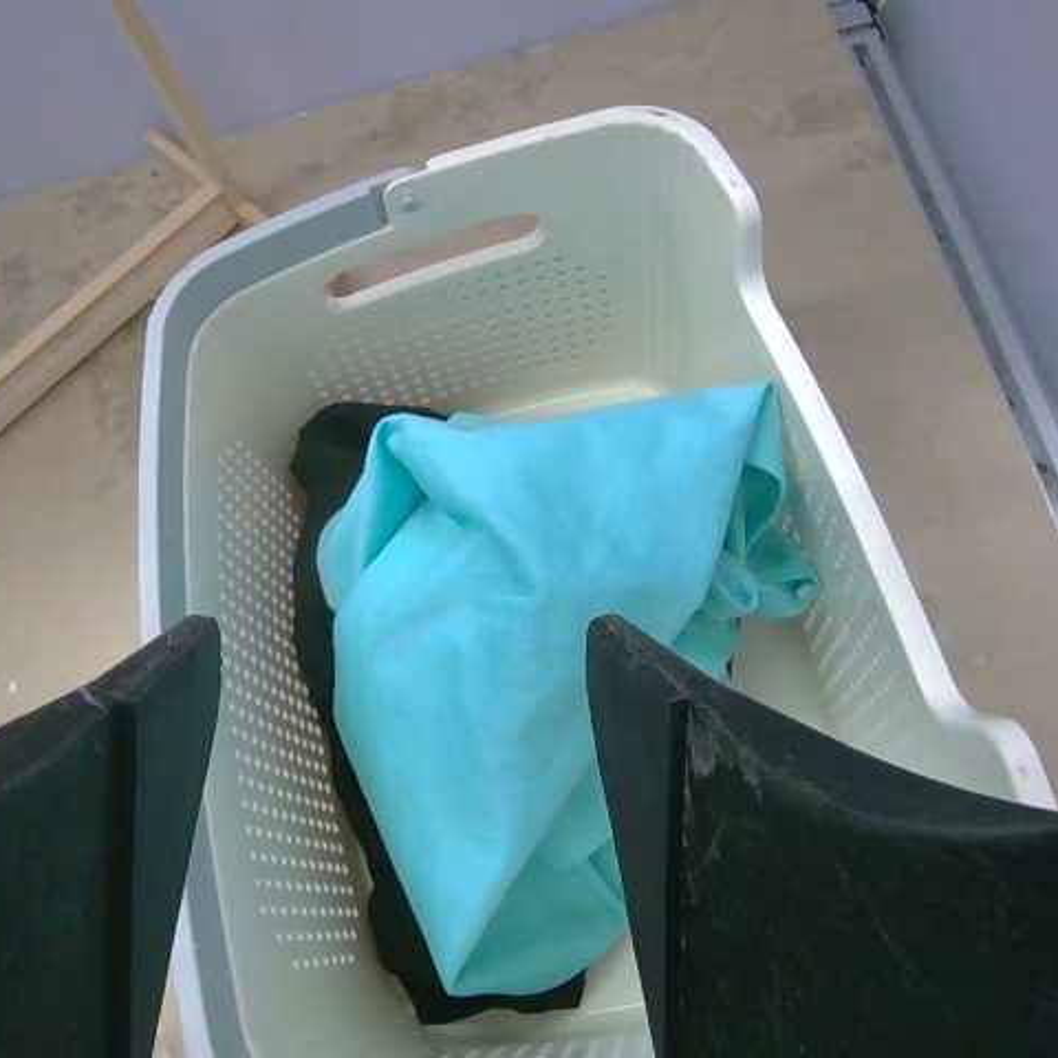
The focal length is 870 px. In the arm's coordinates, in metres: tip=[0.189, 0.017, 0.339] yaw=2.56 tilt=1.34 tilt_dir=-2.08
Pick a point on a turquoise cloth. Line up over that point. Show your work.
Turquoise cloth: pixel (486, 534)
Going straight down, the gripper lands at: (556, 806)
Offset right in the image ≈ -0.016 m
Offset up in the image ≈ 0.099 m
Image right, in the arm's axes = (cos(yaw), sin(yaw)) = (cos(2.56), sin(2.56)) = (-0.836, 0.549)
Image up, in the arm's axes = (-sin(yaw), cos(yaw)) = (-0.549, -0.836)
Move = offset right × image right + offset up × image up = -0.016 × (-0.836, 0.549) + 0.099 × (-0.549, -0.836) = (-0.041, -0.092) m
Goal = tip + move = (0.189, 0.017) + (-0.041, -0.092) = (0.148, -0.075) m
Length of the move = √((-0.041)² + (-0.092)²) = 0.101 m
Lined up before moving (within 0.02 m)? 0.101 ≥ 0.02, so no
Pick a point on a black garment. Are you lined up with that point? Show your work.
Black garment: pixel (329, 461)
Going straight down, the gripper lands at: (556, 806)
Offset right in the image ≈ -0.115 m
Offset up in the image ≈ 0.191 m
Image right, in the arm's axes = (cos(yaw), sin(yaw)) = (cos(2.56), sin(2.56)) = (-0.836, 0.549)
Image up, in the arm's axes = (-sin(yaw), cos(yaw)) = (-0.549, -0.836)
Move = offset right × image right + offset up × image up = -0.115 × (-0.836, 0.549) + 0.191 × (-0.549, -0.836) = (-0.009, -0.223) m
Goal = tip + move = (0.189, 0.017) + (-0.009, -0.223) = (0.180, -0.206) m
Length of the move = √((-0.009)² + (-0.223)²) = 0.223 m
Lined up (within 0.02 m)? 0.223 ≥ 0.02, so no
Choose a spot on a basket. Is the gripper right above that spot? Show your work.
Basket: pixel (567, 265)
Going straight down, the gripper lands at: (556, 806)
Offset right in the image ≈ 0.024 m
Offset up in the image ≈ 0.264 m
Image right, in the arm's axes = (cos(yaw), sin(yaw)) = (cos(2.56), sin(2.56)) = (-0.836, 0.549)
Image up, in the arm's axes = (-sin(yaw), cos(yaw)) = (-0.549, -0.836)
Move = offset right × image right + offset up × image up = 0.024 × (-0.836, 0.549) + 0.264 × (-0.549, -0.836) = (-0.165, -0.208) m
Goal = tip + move = (0.189, 0.017) + (-0.165, -0.208) = (0.024, -0.191) m
Length of the move = √((-0.165)² + (-0.208)²) = 0.265 m
Lined up (within 0.02 m)? 0.265 ≥ 0.02, so no
